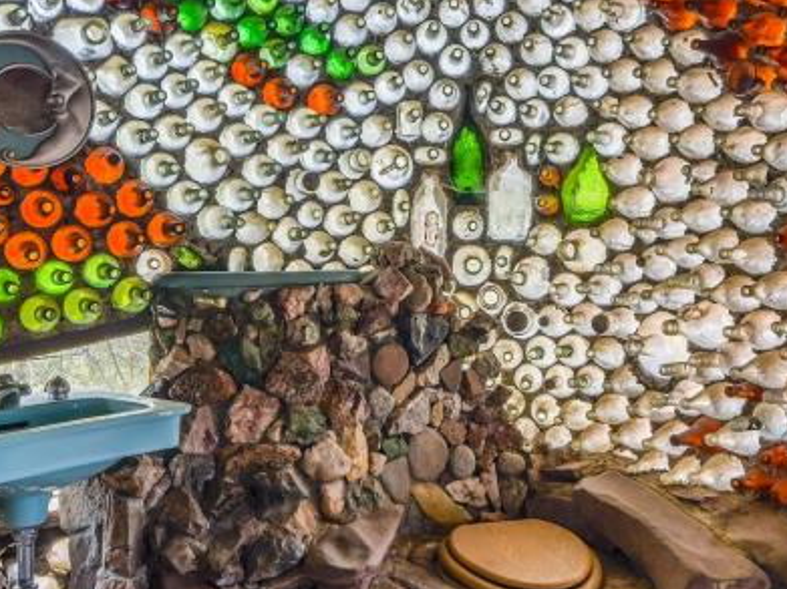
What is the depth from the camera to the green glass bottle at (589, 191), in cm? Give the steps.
Opposite edges: (584, 145), (590, 225)
Real size across the line of sight ≈ 25.5 cm
Apparent size = √((590 - 584)² + (225 - 145)²) = 80 px
Focal length ≈ 840 px
Depth = focal length × real size / apparent size = 840 × 25.5 / 80 = 267.8 cm
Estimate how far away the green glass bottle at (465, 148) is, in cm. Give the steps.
Opposite edges: (464, 106), (463, 202)
Real size across the line of sight ≈ 30.5 cm
Apparent size = √((464 - 463)² + (202 - 106)²) = 96 px
Depth = focal length × real size / apparent size = 840 × 30.5 / 96 = 266.9 cm
